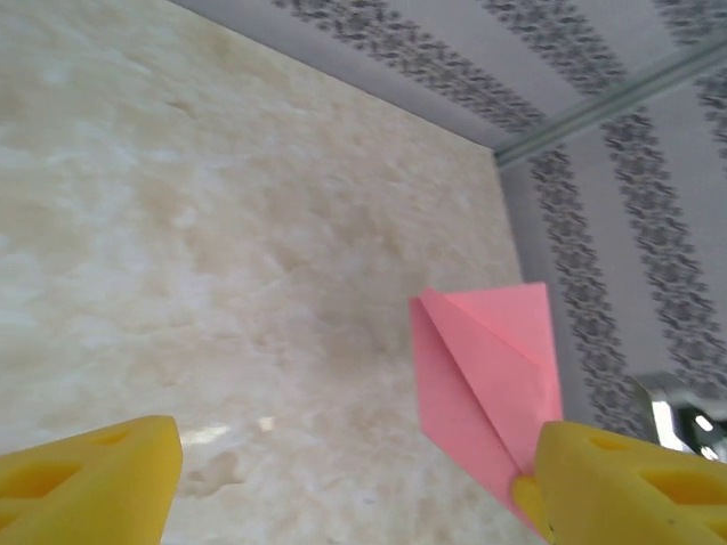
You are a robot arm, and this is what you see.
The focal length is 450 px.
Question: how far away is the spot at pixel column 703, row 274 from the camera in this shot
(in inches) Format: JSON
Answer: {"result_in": 26.2}

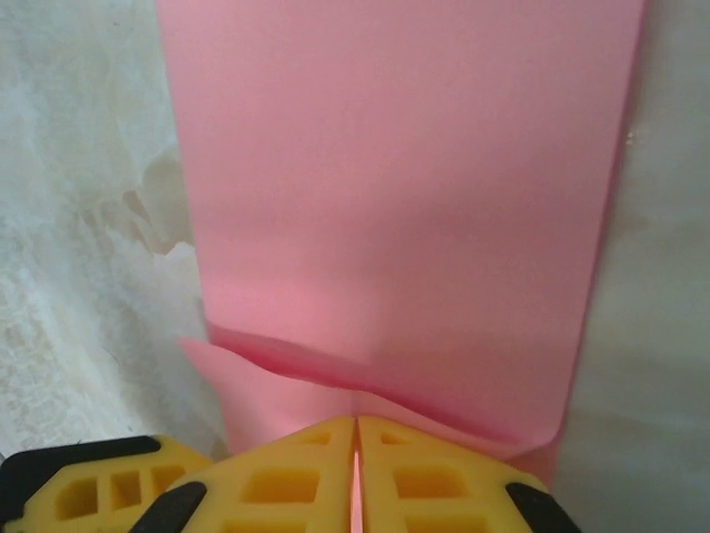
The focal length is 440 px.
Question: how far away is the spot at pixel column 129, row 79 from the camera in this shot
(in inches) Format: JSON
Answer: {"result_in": 4.5}

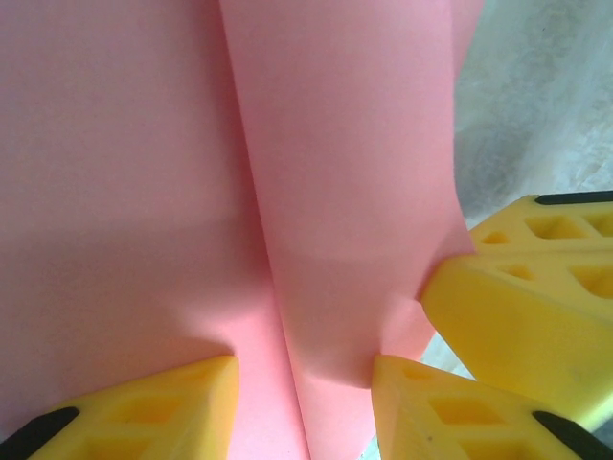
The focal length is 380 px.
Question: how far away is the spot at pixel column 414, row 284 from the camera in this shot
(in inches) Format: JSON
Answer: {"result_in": 4.0}

